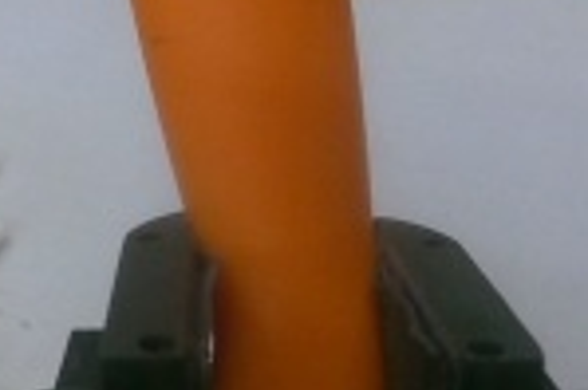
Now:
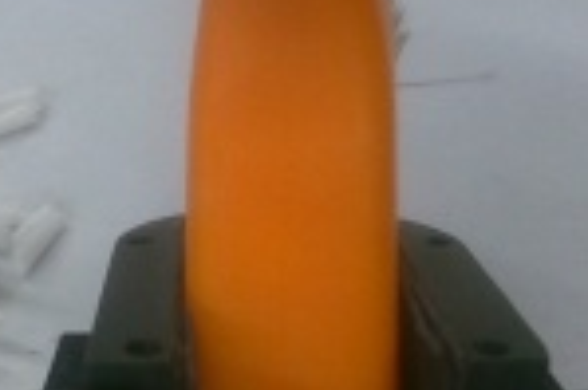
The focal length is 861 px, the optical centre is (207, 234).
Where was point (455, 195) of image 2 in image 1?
hidden
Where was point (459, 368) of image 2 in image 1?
on the gripper
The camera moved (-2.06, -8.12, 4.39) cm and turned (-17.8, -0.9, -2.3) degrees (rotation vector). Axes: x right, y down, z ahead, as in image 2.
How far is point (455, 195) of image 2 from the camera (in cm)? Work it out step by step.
Match in image 1: hidden, so can't triangulate
Depth ≈ 20.2 cm
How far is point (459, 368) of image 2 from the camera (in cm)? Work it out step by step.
Match in image 1: it moves with the camera, so can't triangulate
Depth ≈ 7.6 cm
